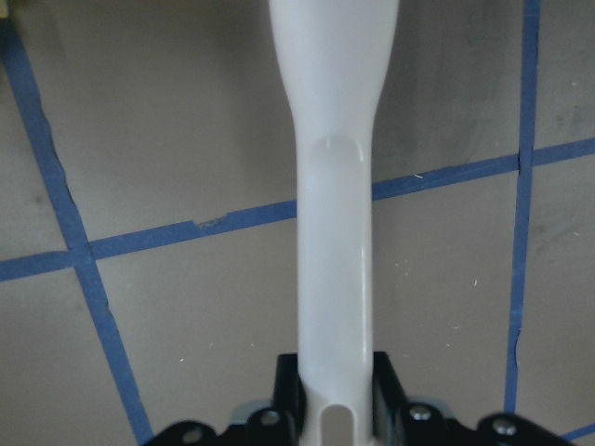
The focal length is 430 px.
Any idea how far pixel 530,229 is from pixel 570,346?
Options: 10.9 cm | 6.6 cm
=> 10.9 cm
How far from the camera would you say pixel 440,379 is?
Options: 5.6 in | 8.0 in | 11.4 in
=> 11.4 in
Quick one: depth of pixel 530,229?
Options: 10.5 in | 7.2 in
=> 10.5 in
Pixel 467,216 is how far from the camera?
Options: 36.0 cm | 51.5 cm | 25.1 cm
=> 25.1 cm
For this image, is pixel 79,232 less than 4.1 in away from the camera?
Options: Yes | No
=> No
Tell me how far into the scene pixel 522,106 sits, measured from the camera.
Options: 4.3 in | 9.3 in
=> 9.3 in
